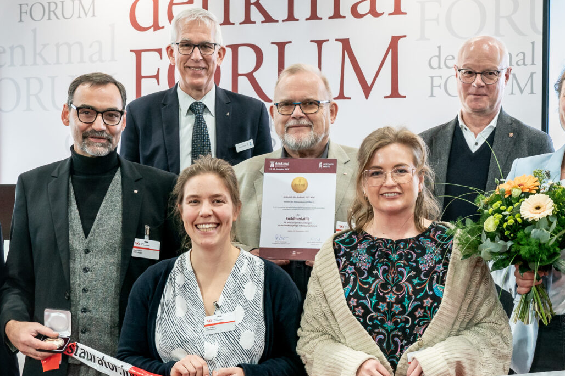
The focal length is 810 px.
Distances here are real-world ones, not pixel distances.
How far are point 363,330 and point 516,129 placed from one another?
1.40 meters

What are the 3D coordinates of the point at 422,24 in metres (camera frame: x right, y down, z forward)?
(0.98, -1.15, 5.72)

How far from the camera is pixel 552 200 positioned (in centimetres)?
243

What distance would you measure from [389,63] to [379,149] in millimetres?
3352

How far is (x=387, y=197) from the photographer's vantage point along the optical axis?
99.2 inches

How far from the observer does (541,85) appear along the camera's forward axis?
200 inches

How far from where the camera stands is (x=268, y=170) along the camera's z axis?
3184mm

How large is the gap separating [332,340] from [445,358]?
0.38m

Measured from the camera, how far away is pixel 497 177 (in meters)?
3.33

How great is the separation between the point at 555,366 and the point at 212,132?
203cm

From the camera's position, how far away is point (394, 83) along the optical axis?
19.0ft

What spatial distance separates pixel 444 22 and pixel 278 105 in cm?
270

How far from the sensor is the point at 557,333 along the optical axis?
2.58m

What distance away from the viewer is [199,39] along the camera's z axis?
388cm

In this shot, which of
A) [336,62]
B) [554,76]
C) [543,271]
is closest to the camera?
[543,271]

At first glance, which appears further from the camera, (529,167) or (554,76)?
(554,76)

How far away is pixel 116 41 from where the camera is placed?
6663mm

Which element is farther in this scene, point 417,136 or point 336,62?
point 336,62

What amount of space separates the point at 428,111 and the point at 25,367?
3609 mm

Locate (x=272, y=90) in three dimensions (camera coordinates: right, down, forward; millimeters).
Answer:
(-67, -720, 6113)

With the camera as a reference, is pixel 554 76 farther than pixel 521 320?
Yes

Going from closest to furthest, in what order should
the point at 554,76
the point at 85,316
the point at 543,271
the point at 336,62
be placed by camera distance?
the point at 543,271, the point at 85,316, the point at 554,76, the point at 336,62

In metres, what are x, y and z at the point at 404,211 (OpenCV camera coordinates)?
(0.39, 0.08, 2.55)
